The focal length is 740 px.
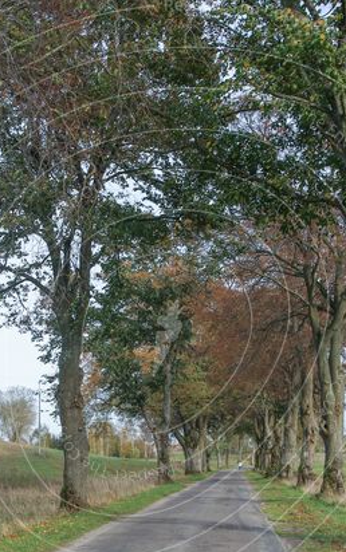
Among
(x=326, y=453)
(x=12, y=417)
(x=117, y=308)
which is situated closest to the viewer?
(x=12, y=417)

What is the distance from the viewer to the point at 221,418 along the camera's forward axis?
61322 millimetres

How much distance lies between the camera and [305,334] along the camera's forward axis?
34.2 metres

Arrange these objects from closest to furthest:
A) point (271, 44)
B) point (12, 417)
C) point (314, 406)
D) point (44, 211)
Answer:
point (271, 44) < point (44, 211) < point (12, 417) < point (314, 406)

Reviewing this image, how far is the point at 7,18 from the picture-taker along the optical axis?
9.54 meters

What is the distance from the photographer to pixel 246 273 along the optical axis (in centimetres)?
2607

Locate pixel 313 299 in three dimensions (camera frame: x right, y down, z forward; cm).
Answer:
(507, 88, 2688)

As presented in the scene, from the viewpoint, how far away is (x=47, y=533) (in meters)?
14.3

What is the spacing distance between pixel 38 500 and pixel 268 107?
562 inches

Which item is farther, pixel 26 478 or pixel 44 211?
pixel 26 478

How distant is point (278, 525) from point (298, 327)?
16.3m

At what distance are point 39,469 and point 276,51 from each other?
96.9ft

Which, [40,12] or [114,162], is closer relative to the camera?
[40,12]

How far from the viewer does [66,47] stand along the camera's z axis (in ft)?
32.1

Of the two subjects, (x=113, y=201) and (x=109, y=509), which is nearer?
(x=113, y=201)

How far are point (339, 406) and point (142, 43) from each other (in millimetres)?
18484

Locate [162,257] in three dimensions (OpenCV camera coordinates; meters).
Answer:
(-0.28, -0.46, 20.46)

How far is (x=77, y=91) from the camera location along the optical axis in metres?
9.96

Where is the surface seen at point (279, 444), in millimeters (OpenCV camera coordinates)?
(8223, 12936, 55778)

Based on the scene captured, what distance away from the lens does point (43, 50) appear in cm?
960

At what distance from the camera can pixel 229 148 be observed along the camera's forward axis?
1438 centimetres

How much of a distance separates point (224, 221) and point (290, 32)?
5599 millimetres

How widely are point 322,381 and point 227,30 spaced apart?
15.7 meters
